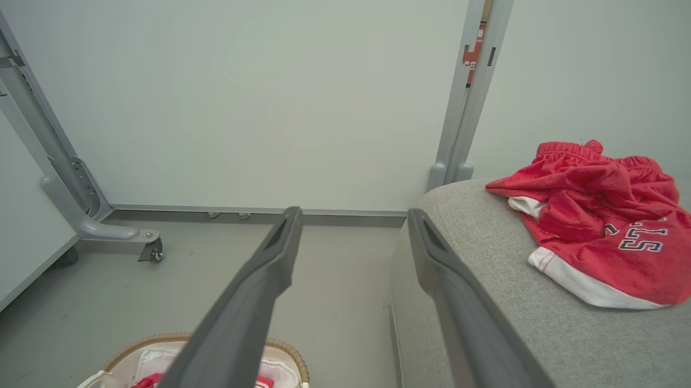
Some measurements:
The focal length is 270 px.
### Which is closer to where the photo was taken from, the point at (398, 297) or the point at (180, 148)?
The point at (398, 297).

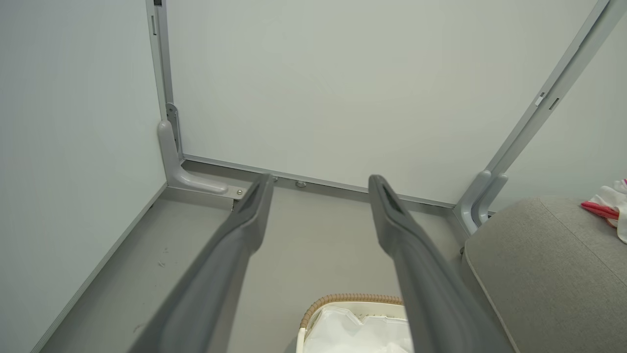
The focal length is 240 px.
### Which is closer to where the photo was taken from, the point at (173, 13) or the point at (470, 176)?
The point at (173, 13).

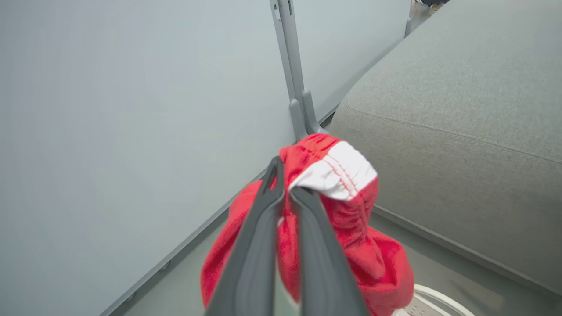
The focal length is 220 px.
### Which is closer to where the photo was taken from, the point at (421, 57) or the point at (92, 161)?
The point at (92, 161).

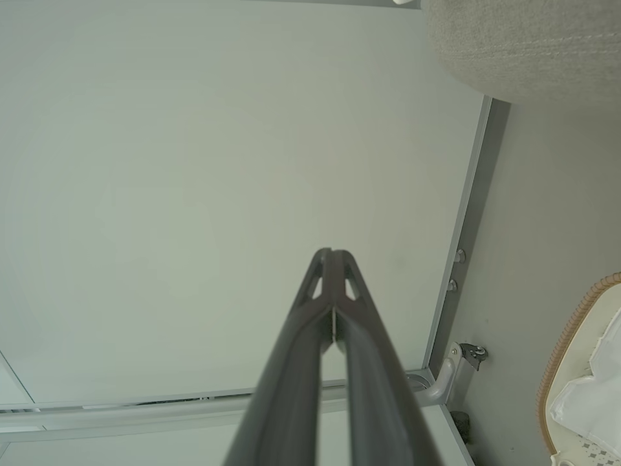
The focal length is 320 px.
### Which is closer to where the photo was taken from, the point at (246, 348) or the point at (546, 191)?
The point at (546, 191).

